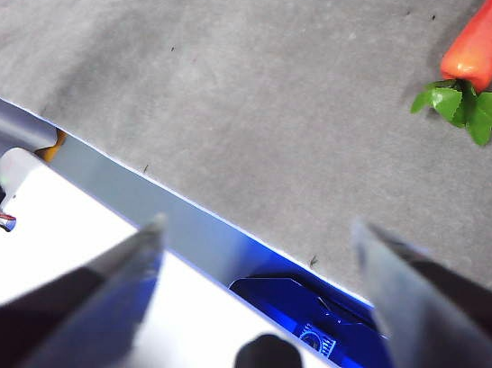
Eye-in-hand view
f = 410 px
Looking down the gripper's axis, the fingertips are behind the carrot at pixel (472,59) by 20 cm.
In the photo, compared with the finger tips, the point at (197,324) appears lower.
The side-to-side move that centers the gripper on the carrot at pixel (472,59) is 16 cm right.
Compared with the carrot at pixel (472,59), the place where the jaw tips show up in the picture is lower.
